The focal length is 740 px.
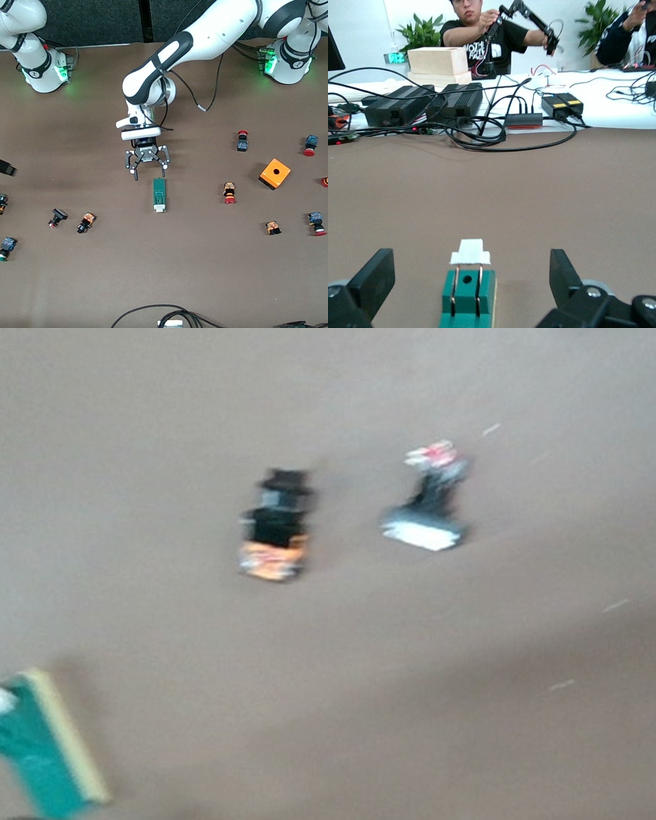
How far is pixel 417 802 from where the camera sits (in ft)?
1.801

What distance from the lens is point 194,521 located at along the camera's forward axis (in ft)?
1.824

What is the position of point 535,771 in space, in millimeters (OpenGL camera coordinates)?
(151, -144, -520)

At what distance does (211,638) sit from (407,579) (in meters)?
0.160

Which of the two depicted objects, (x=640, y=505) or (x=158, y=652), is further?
(x=158, y=652)

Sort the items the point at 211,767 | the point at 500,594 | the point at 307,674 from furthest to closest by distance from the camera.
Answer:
the point at 211,767
the point at 307,674
the point at 500,594

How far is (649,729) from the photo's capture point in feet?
1.615

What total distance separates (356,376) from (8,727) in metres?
0.377

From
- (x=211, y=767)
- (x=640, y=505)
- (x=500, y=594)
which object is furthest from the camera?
(x=211, y=767)

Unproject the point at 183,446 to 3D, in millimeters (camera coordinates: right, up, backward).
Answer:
(-103, 92, -549)

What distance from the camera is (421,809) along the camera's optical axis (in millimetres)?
549

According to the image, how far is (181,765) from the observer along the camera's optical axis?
1.960 ft

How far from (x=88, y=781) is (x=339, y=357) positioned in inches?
15.49

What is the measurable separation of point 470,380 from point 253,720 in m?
0.298

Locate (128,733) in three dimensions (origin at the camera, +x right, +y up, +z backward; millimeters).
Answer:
(-161, -130, -605)

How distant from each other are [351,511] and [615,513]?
18.0cm

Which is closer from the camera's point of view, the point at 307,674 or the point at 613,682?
the point at 613,682

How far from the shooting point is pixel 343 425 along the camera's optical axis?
1.686 feet

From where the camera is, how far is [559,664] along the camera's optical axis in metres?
0.502

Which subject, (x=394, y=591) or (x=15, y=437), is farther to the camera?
(x=15, y=437)

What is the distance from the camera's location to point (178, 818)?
1.994 ft

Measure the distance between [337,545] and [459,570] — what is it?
0.089 m

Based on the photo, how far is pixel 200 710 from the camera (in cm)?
58.3
